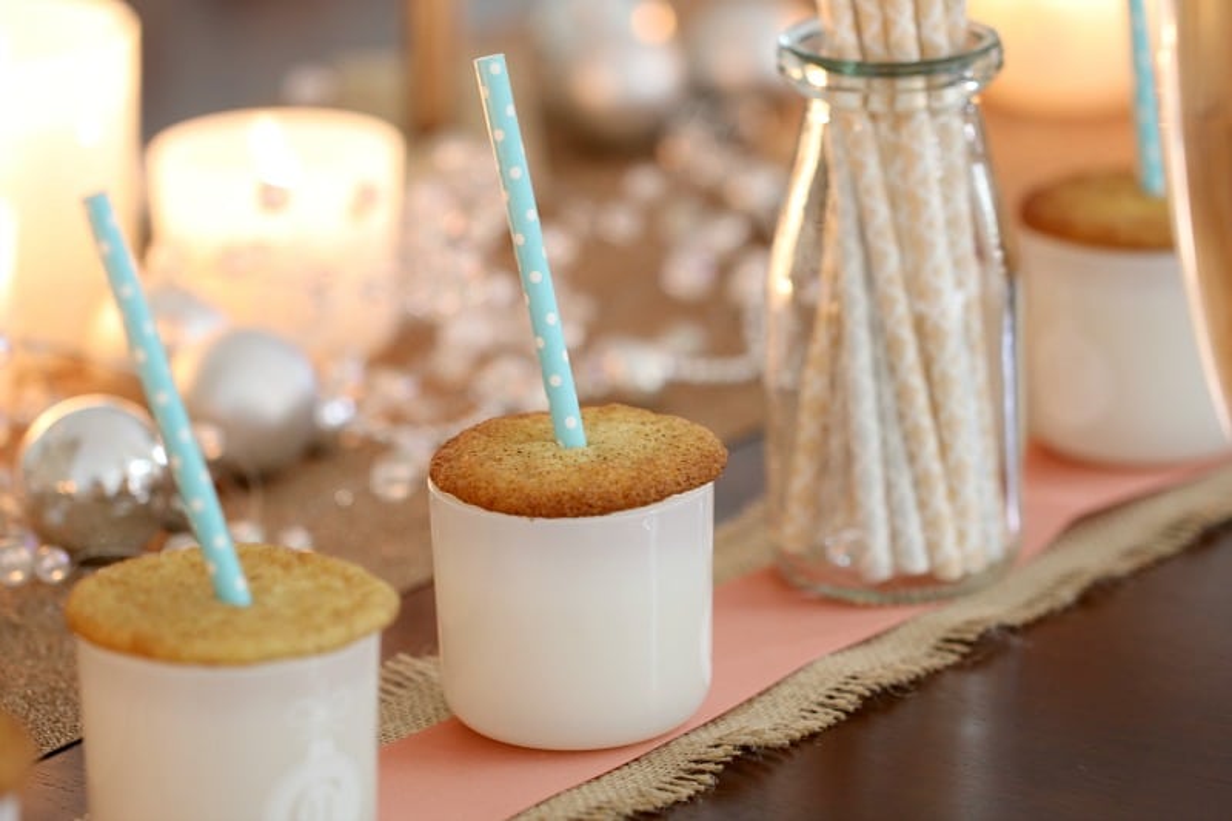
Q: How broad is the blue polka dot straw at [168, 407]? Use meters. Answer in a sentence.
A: The breadth of the blue polka dot straw at [168, 407] is about 0.006 meters.
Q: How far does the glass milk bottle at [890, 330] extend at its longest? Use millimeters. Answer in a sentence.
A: The length of the glass milk bottle at [890, 330] is about 142 millimeters.
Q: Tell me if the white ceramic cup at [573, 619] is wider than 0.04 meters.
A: yes
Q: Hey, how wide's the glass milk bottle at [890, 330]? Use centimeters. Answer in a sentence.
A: From the image, the width of the glass milk bottle at [890, 330] is estimated at 6.5 centimeters.
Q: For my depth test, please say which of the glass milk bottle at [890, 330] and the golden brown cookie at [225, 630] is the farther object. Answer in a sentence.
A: Of the glass milk bottle at [890, 330] and the golden brown cookie at [225, 630], the one sitting further away is the glass milk bottle.
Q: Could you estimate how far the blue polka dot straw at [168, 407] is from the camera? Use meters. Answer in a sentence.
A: From where the picture was taken, the blue polka dot straw at [168, 407] is about 0.668 meters away.
